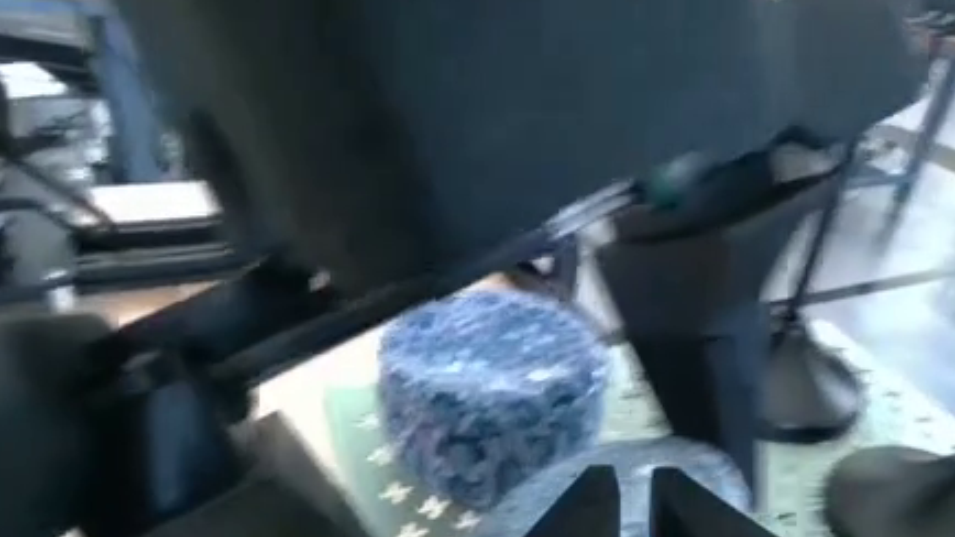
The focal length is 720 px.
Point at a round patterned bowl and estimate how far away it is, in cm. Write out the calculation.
Location: (491, 357)
Opposite edges: (391, 444), (586, 327)
Span in the image = √((586 - 391)² + (444 - 327)²) = 227 px
True span ≈ 6.1 cm
Depth = focal length × true span / span in the image = 720 × 6.1 / 227 = 19.3 cm
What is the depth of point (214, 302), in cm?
10.9
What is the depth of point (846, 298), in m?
2.688
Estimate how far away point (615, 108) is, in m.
0.069
